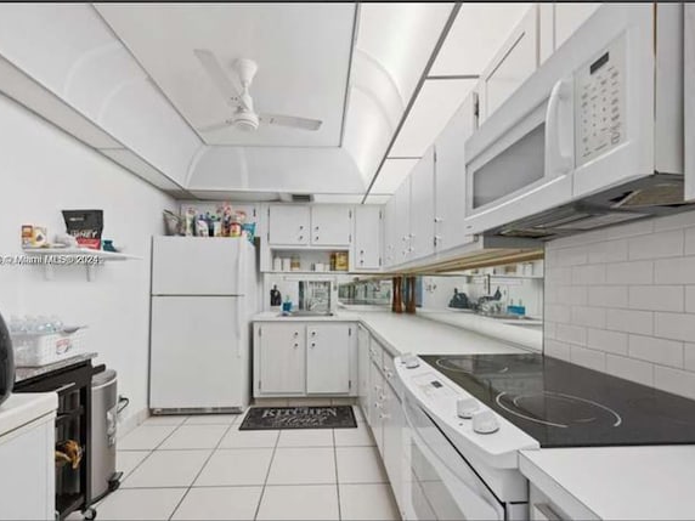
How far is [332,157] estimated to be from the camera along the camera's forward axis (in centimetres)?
368

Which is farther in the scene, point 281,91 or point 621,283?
point 281,91

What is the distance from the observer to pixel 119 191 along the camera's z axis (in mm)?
2894

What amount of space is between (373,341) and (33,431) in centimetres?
199

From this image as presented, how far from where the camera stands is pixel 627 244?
52.4 inches

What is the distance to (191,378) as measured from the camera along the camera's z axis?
342cm

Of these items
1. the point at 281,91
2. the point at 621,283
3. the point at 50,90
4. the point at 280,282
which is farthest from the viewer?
the point at 280,282

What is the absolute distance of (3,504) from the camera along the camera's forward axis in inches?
39.5

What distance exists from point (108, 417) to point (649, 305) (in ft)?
8.60

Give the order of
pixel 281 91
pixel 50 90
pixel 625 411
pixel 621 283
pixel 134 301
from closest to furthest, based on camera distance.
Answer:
1. pixel 625 411
2. pixel 621 283
3. pixel 50 90
4. pixel 281 91
5. pixel 134 301

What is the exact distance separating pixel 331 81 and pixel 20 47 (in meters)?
1.53

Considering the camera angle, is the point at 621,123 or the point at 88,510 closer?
the point at 621,123

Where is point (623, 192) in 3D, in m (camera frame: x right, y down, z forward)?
(0.65, -0.16, 0.92)

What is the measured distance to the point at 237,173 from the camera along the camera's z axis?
366 cm

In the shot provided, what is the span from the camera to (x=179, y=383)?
341 centimetres

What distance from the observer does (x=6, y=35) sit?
150 cm

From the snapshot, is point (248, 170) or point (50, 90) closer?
point (50, 90)

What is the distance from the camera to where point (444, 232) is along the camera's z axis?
2091 millimetres

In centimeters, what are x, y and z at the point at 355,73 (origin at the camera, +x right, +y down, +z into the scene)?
(5, -118, 242)

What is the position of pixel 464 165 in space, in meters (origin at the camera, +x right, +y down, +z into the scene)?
(0.53, -0.43, 1.74)

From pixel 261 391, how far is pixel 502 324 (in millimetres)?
2385

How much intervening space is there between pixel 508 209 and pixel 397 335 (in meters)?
1.30

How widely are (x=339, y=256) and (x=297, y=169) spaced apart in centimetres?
120
